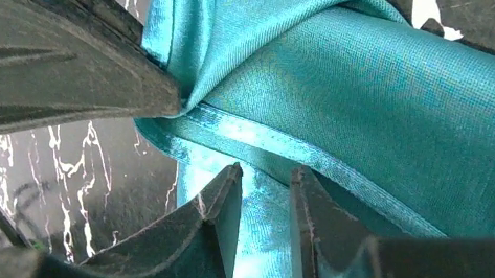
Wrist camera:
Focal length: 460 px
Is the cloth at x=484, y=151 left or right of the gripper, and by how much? 5.2 centimeters to the right
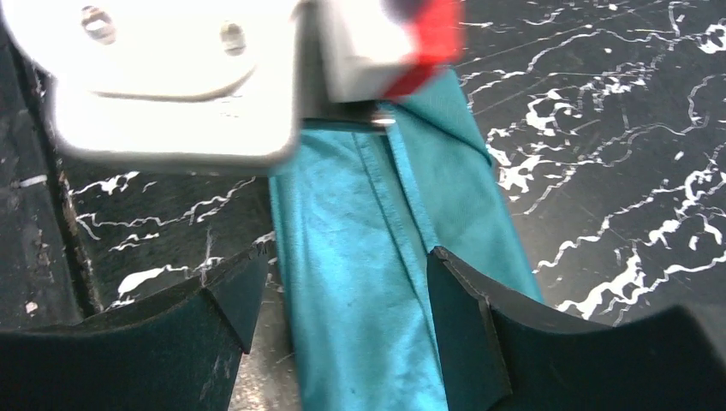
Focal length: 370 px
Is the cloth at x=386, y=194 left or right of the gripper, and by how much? 2.4 centimeters to the right
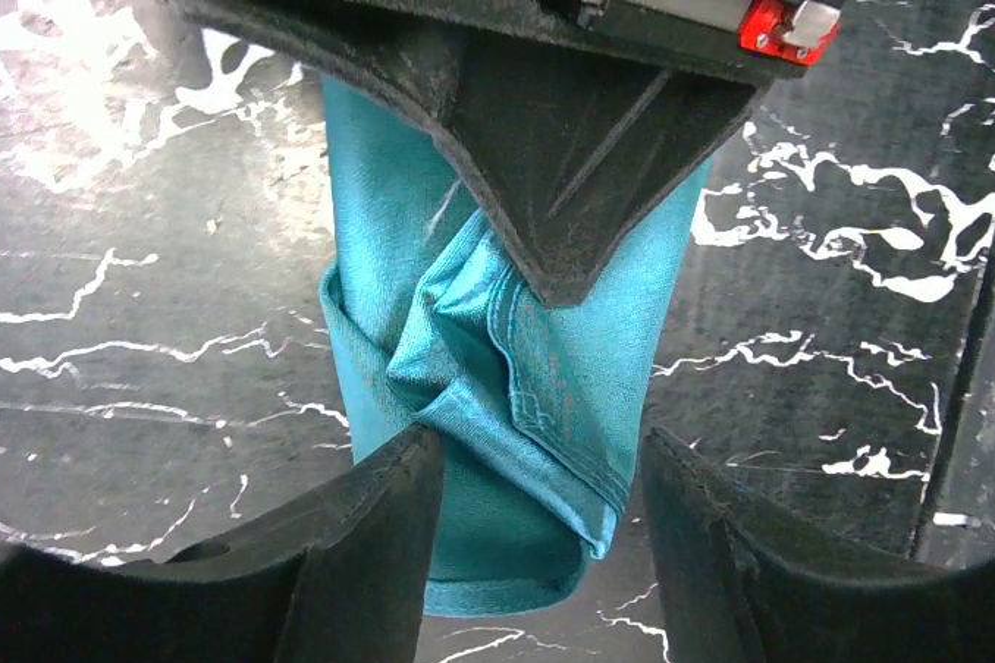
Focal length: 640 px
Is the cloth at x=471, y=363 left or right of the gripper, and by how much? 1.6 centimeters to the left
